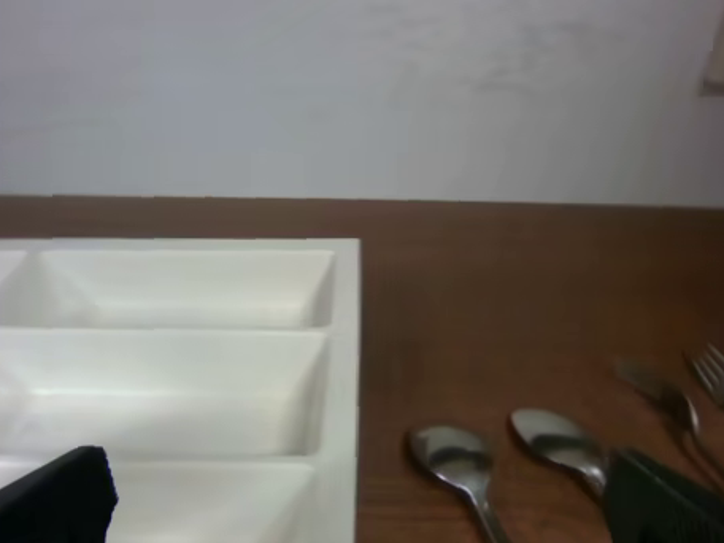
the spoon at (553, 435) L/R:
right
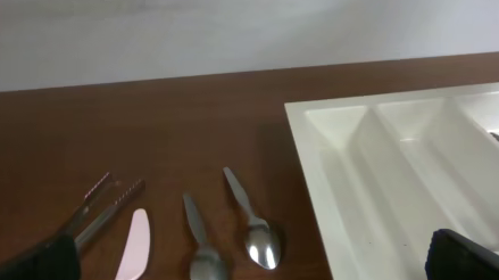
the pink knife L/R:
left
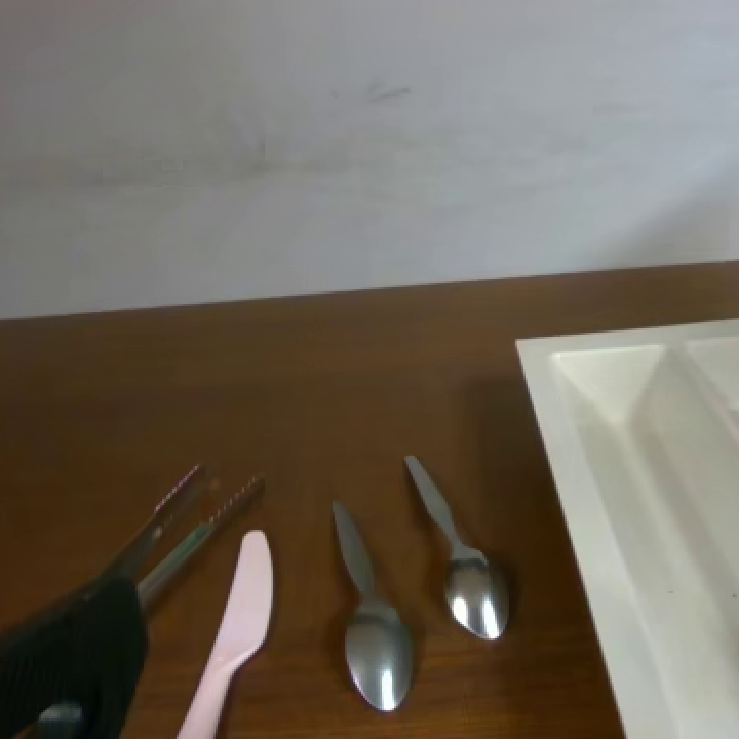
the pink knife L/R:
left
